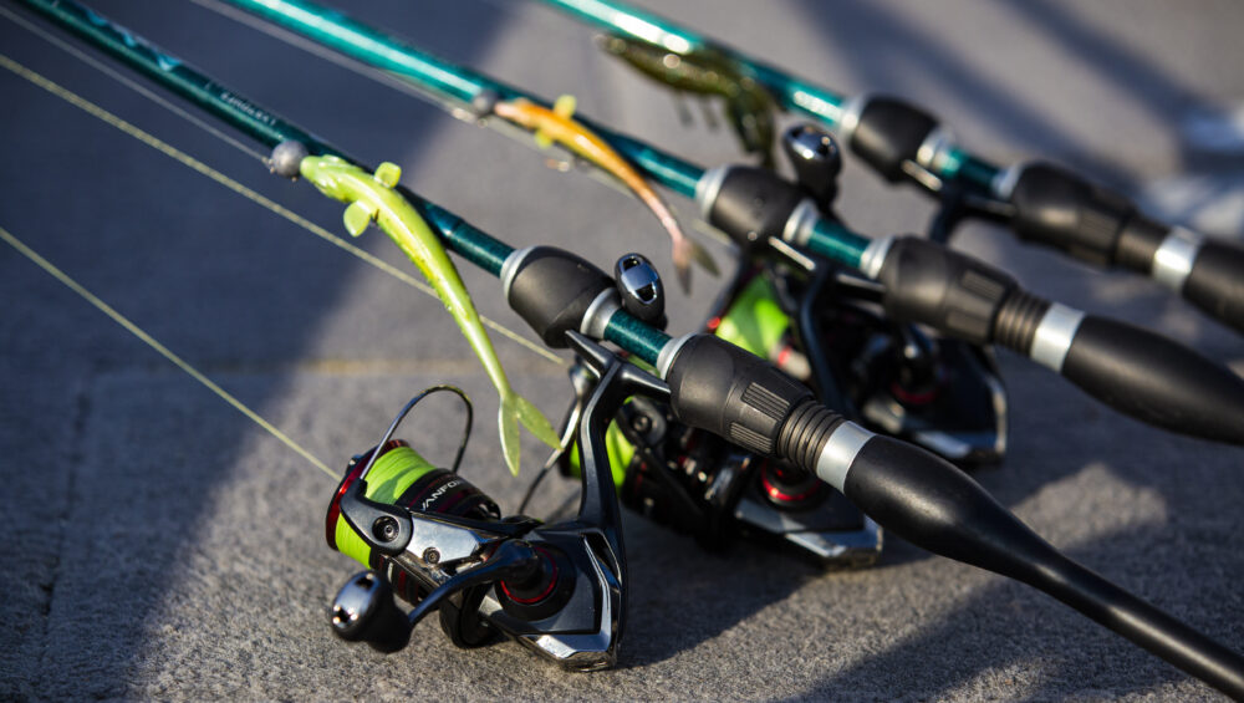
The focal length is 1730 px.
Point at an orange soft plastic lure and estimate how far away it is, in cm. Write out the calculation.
Pixel: (607, 161)
Edges: (515, 98), (717, 270)
Span in the image = sqrt((717 - 515)**2 + (270 - 98)**2) = 265 px
Real span ~ 10.8 cm
Distance from the camera = focal length * real span / span in the image = 1730 * 10.8 / 265 = 70.5 cm
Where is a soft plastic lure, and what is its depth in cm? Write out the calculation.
Pixel: (433, 268)
Edges: (331, 156), (555, 447)
Span in the image = sqrt((555 - 331)**2 + (447 - 156)**2) = 367 px
Real span ~ 13.1 cm
Distance from the camera = focal length * real span / span in the image = 1730 * 13.1 / 367 = 61.8 cm
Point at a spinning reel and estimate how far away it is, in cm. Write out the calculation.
Pixel: (488, 546)
Edges: (341, 589), (617, 512)
Span in the image = sqrt((617 - 341)**2 + (589 - 512)**2) = 287 px
Real span ~ 9.3 cm
Distance from the camera = focal length * real span / span in the image = 1730 * 9.3 / 287 = 56.1 cm
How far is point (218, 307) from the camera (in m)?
0.819
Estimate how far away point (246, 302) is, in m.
0.825
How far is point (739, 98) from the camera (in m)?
0.759
